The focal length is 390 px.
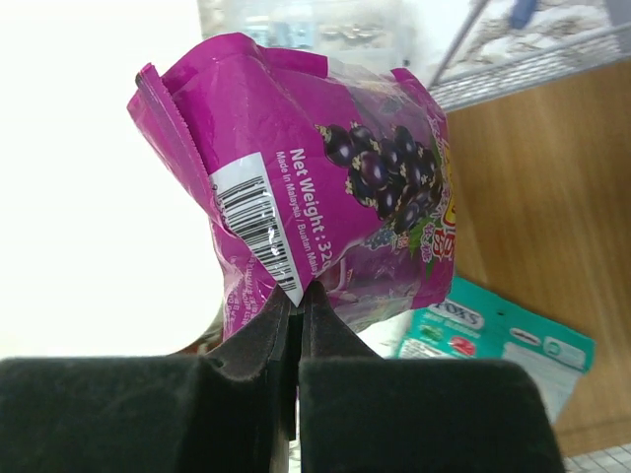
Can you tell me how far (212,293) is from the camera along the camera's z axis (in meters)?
0.33

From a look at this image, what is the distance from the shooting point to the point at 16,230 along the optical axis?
1.136 ft

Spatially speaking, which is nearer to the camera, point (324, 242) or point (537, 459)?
point (537, 459)

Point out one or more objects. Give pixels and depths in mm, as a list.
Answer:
- purple snack packet [325,197]: 116 mm

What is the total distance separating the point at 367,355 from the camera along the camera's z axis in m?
0.08

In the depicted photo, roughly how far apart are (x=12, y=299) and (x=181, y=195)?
17.7cm

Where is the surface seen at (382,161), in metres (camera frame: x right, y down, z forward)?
(0.021, -0.026, 0.130)

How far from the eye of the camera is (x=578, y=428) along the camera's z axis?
0.30m

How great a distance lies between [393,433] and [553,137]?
34.0 centimetres

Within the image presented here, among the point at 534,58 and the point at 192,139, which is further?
the point at 534,58

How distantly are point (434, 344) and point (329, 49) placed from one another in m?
0.25

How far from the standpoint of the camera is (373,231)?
0.13 metres

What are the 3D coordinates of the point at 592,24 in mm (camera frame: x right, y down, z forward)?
(220, -172, 307)

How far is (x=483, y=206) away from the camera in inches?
12.07

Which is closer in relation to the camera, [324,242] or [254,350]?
[254,350]

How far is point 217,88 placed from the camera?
4.27 inches

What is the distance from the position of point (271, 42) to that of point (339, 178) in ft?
0.83

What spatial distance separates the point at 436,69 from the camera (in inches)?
12.09
